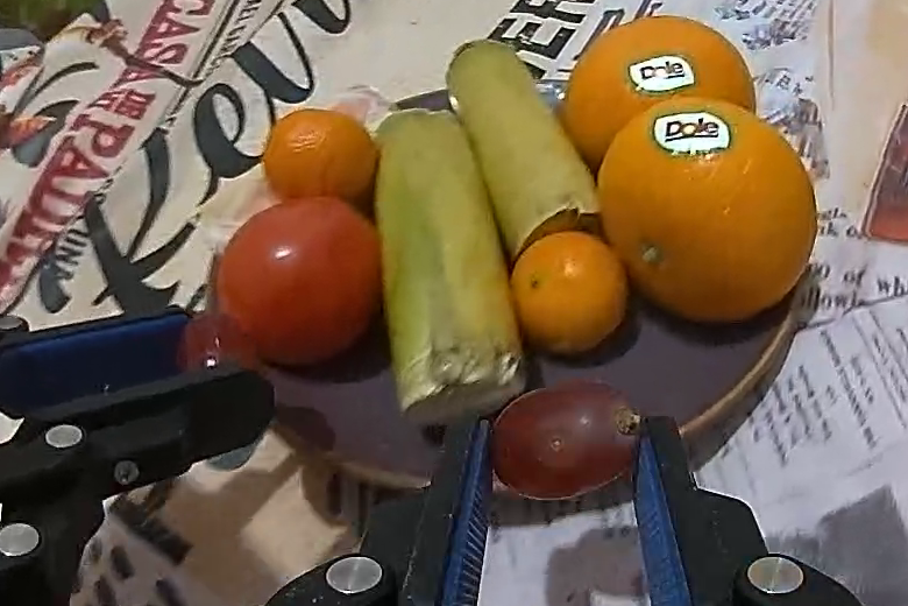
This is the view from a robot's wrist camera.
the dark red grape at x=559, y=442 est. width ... 0.9 inches
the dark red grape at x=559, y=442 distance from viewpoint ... 4.3 inches
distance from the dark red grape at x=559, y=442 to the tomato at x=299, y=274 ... 4.1 inches
